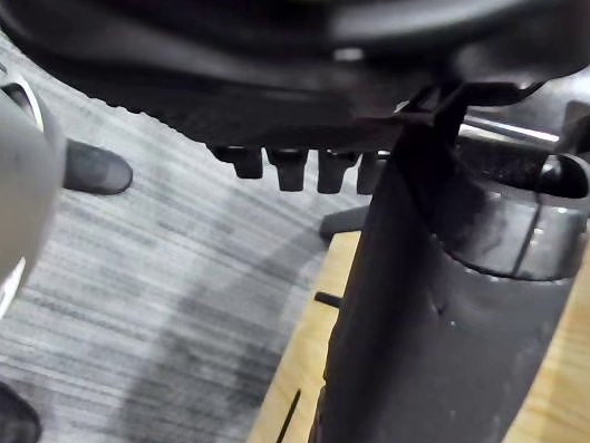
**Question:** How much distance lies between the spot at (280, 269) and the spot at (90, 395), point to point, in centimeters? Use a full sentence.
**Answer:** The vector from the spot at (280, 269) to the spot at (90, 395) has a length of 35.8 cm.

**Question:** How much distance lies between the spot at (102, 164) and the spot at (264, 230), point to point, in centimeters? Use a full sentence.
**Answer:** The vector from the spot at (102, 164) to the spot at (264, 230) has a length of 28.2 cm.

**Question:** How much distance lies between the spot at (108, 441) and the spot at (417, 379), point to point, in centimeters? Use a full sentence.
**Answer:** The vector from the spot at (108, 441) to the spot at (417, 379) has a length of 68.2 cm.

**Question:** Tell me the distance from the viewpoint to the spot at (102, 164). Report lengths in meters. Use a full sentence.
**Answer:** From the viewpoint of this photo, the spot at (102, 164) is 0.582 m away.

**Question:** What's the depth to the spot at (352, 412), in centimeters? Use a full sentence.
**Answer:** The spot at (352, 412) is at a depth of 6.3 cm.

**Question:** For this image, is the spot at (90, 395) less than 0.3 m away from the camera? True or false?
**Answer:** False.

